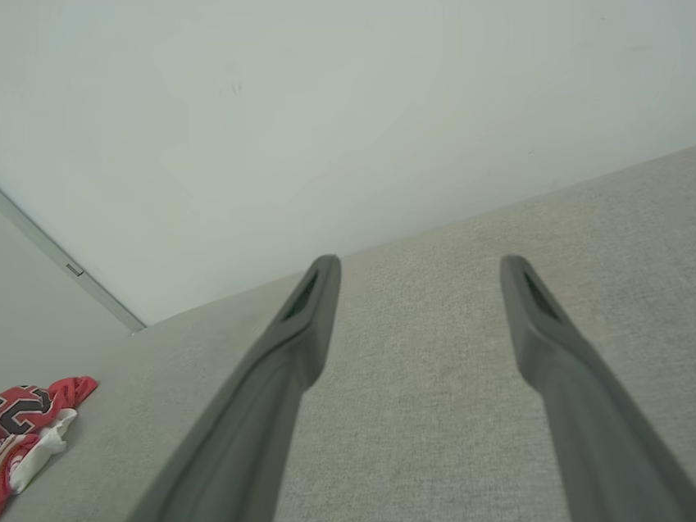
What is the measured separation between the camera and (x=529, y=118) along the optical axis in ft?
1.773

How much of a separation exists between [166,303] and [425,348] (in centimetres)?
90.6

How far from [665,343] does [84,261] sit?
1.167m

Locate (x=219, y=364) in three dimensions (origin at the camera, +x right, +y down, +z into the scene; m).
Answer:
(-0.138, 0.111, 0.465)

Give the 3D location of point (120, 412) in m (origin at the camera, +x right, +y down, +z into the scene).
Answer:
(-0.259, 0.174, 0.507)

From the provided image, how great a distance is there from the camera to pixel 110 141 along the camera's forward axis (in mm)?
804

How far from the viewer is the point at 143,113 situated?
0.744m

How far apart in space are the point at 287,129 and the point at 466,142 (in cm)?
29.2

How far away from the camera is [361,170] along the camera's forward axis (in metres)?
0.674

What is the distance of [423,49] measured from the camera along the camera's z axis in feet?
1.754

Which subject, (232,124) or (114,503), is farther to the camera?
(232,124)

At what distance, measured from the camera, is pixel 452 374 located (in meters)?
0.276

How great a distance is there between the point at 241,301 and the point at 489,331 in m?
0.409

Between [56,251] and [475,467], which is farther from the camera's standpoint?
[56,251]

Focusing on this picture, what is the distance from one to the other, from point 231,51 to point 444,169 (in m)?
0.371

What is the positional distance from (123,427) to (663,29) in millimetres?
788

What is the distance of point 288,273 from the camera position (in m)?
0.870

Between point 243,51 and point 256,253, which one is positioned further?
point 256,253

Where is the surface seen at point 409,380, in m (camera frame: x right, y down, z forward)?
(0.045, 0.087, 0.293)

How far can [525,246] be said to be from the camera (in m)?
0.346

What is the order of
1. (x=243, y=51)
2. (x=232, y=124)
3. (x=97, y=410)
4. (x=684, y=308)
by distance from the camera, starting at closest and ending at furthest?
(x=684, y=308)
(x=97, y=410)
(x=243, y=51)
(x=232, y=124)

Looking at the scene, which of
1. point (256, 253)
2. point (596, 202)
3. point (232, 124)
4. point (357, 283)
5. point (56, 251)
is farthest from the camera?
point (56, 251)

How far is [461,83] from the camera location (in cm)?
54.3
